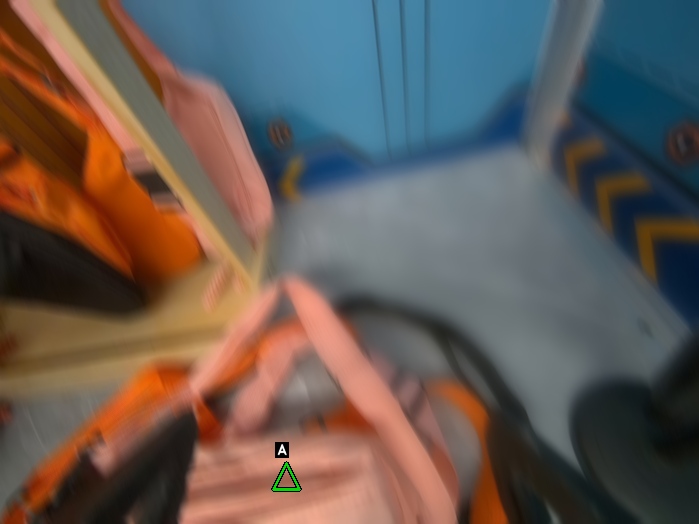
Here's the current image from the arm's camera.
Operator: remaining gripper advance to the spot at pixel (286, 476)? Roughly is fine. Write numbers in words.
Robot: Seven centimetres.
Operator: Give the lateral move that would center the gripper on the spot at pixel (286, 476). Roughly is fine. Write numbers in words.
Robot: Left by five centimetres.
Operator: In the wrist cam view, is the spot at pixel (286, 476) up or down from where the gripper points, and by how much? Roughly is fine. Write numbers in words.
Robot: Down by sixteen centimetres.
